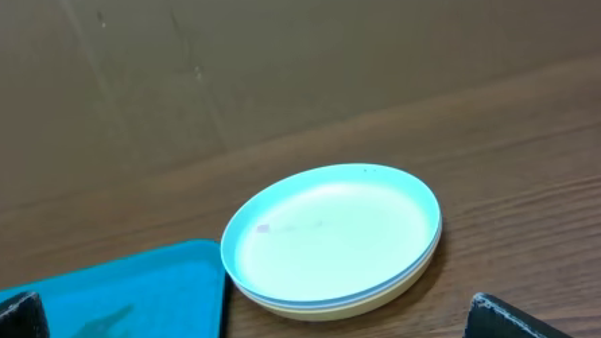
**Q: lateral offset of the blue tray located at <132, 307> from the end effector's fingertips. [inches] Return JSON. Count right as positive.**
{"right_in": -4.4}

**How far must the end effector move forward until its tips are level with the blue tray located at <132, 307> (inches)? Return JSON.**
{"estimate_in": 9.3}

